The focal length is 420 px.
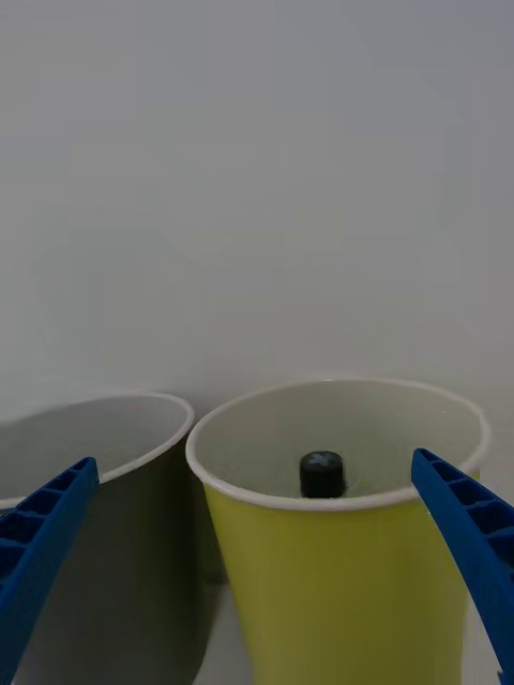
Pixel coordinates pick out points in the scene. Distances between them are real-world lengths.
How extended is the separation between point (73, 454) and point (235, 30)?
1.330 ft

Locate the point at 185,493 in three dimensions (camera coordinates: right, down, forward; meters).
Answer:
(-0.056, 0.120, 0.334)

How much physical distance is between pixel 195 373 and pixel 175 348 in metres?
0.030

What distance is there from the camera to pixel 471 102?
0.323 m

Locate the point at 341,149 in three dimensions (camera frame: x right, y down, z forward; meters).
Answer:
(0.070, -0.160, 0.343)

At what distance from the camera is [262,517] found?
224 mm

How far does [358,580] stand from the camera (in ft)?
0.730

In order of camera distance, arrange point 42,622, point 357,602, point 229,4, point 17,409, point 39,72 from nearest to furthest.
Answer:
point 357,602 → point 42,622 → point 229,4 → point 39,72 → point 17,409

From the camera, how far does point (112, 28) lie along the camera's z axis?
0.349m

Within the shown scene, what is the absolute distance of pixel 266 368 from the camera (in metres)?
0.392

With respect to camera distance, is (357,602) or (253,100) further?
(253,100)

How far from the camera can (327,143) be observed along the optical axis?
13.53 inches

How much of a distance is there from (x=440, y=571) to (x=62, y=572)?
231 millimetres

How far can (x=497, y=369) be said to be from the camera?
1.188ft

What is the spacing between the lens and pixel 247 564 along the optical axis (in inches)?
9.86

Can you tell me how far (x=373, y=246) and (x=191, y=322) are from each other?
17.5 centimetres

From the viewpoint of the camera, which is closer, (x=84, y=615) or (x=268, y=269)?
(x=84, y=615)

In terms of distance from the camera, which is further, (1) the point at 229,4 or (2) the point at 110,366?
(2) the point at 110,366

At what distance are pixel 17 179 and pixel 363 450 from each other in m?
0.405

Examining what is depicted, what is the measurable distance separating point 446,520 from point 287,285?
274 mm

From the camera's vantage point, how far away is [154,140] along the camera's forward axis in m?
0.365

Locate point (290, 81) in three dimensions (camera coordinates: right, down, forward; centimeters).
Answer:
(2.9, -21.2, 33.8)

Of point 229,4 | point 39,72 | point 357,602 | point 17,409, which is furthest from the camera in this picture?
point 17,409
